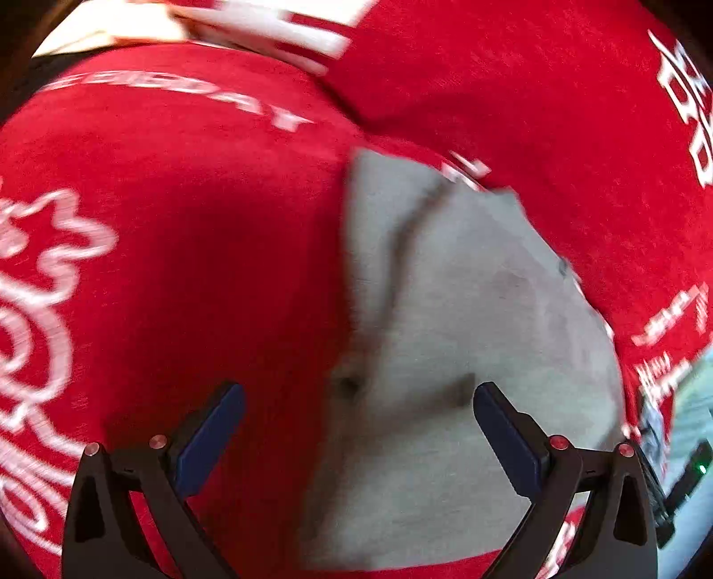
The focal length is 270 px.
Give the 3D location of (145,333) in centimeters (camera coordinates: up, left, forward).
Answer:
(-1.2, 8.5, 8.6)

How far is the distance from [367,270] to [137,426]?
13.0cm

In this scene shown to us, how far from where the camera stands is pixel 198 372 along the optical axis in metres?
0.094

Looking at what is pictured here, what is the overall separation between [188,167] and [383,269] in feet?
0.397

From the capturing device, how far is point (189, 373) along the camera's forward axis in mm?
92

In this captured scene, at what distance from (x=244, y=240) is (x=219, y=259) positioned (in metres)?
0.017

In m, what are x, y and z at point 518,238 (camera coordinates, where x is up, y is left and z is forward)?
(0.065, -0.159, 0.237)

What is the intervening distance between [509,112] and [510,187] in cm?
8.6

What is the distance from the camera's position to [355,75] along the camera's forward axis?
17.7 cm

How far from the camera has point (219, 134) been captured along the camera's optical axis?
0.423 ft

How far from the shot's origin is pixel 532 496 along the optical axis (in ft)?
0.173

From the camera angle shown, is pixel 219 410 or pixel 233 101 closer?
pixel 219 410

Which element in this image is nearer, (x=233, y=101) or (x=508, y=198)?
(x=233, y=101)

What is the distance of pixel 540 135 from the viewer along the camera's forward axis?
0.173 m

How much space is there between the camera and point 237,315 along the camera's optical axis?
0.363ft

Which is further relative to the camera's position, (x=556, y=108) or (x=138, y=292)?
(x=556, y=108)

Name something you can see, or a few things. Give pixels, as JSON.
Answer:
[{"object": "grey cloth", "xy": [445, 334]}]

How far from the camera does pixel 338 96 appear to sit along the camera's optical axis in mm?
203
